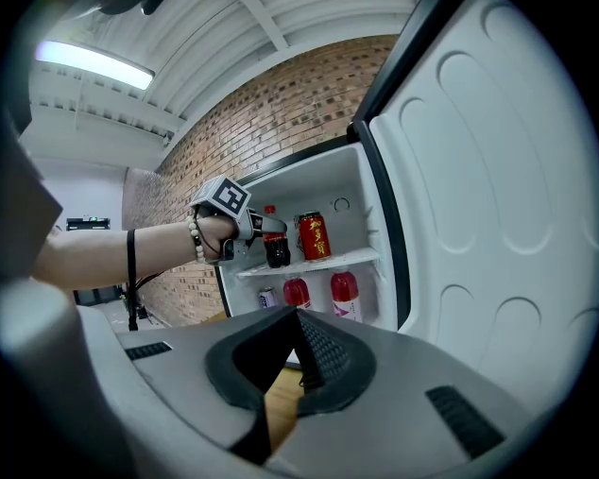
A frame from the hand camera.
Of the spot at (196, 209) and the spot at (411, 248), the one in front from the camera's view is the spot at (411, 248).
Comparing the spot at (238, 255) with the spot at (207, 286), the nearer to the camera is the spot at (238, 255).
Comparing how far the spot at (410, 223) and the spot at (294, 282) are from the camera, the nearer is the spot at (410, 223).
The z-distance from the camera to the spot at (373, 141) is 141 millimeters.
